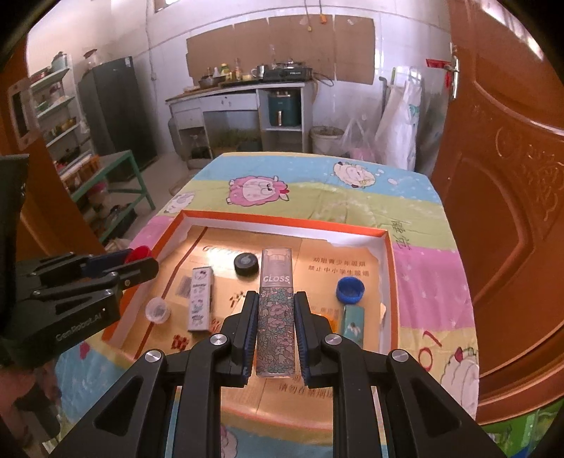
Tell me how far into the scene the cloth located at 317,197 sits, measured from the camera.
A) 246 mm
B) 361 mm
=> B
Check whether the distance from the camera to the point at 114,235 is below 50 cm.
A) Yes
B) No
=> B
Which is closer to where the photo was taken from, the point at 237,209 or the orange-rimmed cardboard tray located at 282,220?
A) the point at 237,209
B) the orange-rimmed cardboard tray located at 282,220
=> B
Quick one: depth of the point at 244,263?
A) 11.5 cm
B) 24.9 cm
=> B
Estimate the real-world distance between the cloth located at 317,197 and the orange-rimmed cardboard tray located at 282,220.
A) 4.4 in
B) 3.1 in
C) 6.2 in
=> A
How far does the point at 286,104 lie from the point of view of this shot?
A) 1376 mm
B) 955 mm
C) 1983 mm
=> A
